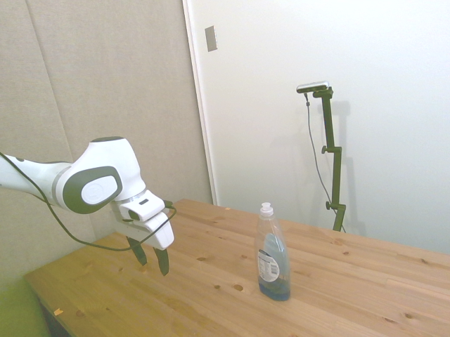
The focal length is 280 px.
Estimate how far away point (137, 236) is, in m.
0.637
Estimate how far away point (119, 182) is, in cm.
53.9
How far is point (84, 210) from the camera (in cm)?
50.2
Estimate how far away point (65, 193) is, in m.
0.479
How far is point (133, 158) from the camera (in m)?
0.577
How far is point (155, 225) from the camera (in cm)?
56.7
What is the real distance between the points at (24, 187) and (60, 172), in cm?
8.9
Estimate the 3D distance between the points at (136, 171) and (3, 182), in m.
0.229
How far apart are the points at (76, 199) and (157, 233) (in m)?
0.168
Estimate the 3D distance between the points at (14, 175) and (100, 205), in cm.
16.4
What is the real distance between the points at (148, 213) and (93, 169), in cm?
13.5
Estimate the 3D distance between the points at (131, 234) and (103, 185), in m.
0.188
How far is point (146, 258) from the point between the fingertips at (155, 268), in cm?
4.3
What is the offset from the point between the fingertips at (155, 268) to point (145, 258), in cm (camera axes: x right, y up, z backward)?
-3.3, 1.7, -2.2
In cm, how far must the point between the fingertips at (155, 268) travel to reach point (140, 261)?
4.5
